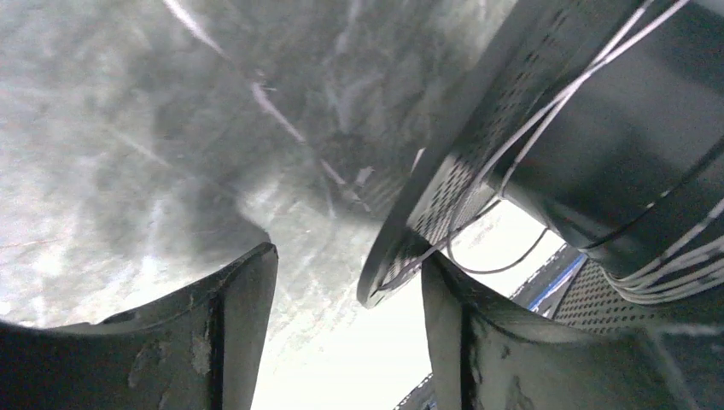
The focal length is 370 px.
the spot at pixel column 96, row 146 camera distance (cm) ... 10.0
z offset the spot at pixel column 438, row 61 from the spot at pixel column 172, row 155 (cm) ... 3.6
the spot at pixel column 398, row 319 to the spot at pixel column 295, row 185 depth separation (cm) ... 10.9
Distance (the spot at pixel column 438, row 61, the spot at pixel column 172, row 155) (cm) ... 10.5
